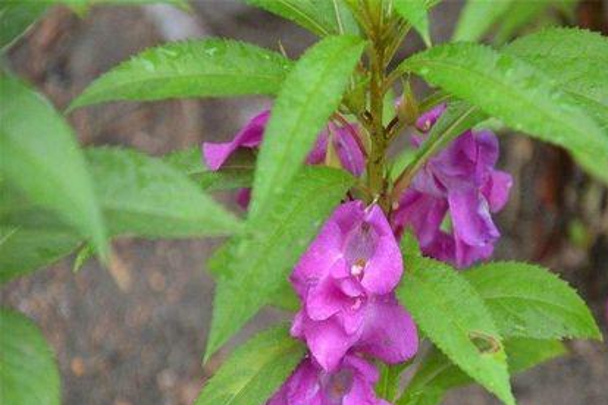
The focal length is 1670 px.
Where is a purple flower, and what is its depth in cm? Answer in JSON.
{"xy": [353, 289], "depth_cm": 50.6}
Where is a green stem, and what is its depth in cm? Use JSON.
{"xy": [376, 115], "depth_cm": 52.4}
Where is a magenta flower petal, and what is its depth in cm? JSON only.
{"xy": [382, 256], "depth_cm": 50.8}
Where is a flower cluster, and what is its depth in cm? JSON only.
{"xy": [456, 197], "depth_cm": 55.2}
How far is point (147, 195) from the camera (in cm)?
43.8
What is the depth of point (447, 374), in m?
0.62
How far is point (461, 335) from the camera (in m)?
0.50
